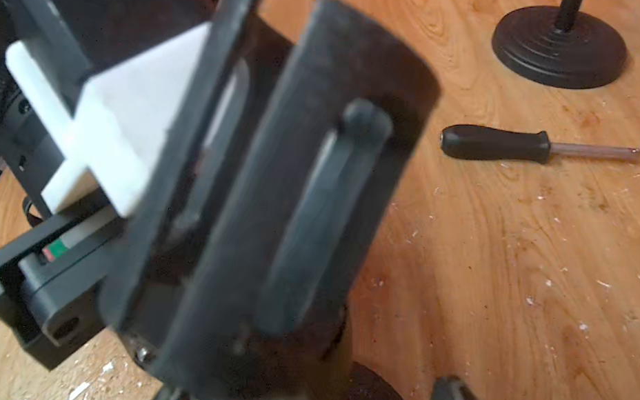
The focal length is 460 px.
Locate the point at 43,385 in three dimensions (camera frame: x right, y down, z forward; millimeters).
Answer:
(-147, 90, 257)

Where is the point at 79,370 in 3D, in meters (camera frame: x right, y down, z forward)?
(-0.132, 0.085, 0.263)

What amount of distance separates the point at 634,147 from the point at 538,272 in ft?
0.480

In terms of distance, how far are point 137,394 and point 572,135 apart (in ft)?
1.136

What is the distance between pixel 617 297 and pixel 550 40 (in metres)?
0.237

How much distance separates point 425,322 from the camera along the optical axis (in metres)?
0.274

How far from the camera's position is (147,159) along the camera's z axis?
3.19 inches

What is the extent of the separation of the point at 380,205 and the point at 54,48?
0.065 m

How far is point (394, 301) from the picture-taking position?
11.17 inches

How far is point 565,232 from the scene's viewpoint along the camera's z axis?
12.21 inches

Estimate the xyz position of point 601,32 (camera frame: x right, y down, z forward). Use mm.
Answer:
(263, -147, 423)

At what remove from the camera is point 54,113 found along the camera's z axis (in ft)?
0.336

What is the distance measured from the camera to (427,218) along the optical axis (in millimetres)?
319

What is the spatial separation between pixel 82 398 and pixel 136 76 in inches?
8.85

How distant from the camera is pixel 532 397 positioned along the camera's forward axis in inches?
9.82

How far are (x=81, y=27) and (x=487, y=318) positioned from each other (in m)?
0.255

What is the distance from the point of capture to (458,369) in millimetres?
258

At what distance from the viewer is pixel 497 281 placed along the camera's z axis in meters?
0.290
